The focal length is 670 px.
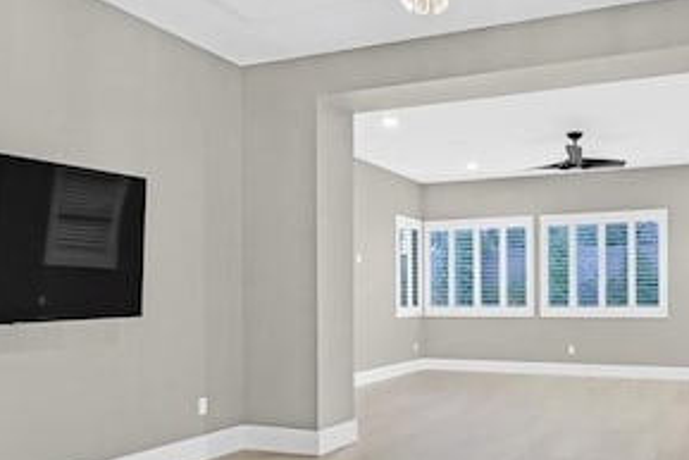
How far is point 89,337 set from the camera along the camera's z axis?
426 centimetres

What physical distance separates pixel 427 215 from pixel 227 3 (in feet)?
22.6

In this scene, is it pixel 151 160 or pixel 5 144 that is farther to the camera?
pixel 151 160

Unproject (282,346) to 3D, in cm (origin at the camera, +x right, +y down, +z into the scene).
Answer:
(-43, 90, 517)

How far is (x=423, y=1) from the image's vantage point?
2589 mm

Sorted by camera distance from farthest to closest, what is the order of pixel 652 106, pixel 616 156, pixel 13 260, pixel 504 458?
pixel 616 156 > pixel 652 106 > pixel 504 458 > pixel 13 260

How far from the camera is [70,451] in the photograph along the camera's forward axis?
4094mm

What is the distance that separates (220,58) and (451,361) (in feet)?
21.7

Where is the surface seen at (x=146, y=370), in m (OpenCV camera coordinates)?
(-1.24, 0.93, 4.59)

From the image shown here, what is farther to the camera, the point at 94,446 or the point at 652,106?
the point at 652,106

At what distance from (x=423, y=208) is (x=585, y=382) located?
396 cm

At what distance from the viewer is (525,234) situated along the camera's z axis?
32.9 feet

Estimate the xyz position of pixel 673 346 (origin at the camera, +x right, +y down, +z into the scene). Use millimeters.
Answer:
(4635, 1634, 8646)

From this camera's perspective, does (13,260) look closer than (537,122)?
Yes

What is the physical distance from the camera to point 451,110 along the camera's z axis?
21.6ft

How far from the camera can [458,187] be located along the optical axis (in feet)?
34.9

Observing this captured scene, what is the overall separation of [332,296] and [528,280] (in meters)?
5.51

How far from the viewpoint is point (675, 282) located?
28.7 feet

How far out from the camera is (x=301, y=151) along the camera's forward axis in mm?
5256

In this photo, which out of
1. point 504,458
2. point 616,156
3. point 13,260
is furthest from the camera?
point 616,156

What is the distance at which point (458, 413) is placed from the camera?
6.49 meters

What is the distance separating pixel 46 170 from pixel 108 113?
0.70m

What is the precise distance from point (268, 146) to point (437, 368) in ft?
20.0
